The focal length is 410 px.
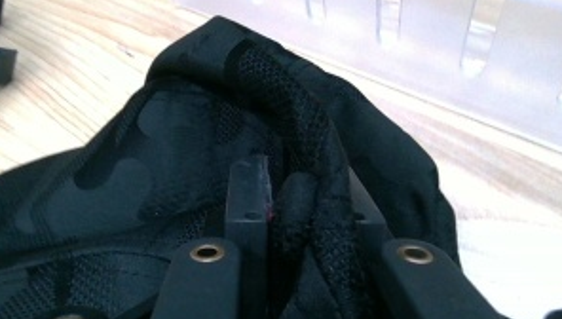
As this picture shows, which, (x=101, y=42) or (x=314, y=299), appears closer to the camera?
(x=314, y=299)

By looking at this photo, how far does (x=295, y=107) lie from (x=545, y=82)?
12.2 cm

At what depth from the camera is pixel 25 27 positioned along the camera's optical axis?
28.8 cm

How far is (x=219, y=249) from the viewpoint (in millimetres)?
74

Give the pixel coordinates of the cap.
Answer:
(137, 166)

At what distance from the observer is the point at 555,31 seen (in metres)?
0.156

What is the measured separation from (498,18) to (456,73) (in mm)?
34

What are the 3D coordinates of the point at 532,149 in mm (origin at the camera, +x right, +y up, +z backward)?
(115, 5, -196)

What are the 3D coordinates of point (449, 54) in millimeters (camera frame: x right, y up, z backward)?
(74, 46, -189)

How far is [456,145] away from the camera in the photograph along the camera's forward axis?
202 mm

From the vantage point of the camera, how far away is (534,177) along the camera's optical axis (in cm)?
18.9

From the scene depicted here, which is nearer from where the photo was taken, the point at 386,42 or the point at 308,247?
the point at 308,247

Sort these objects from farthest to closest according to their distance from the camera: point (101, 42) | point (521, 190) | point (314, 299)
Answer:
1. point (101, 42)
2. point (521, 190)
3. point (314, 299)

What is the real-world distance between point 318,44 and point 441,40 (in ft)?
0.226

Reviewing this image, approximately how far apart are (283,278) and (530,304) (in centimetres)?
12.7

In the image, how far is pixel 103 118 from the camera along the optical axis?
0.763ft

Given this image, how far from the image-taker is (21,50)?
27.4 cm

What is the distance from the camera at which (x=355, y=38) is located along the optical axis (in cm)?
21.3

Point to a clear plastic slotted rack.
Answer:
(469, 23)
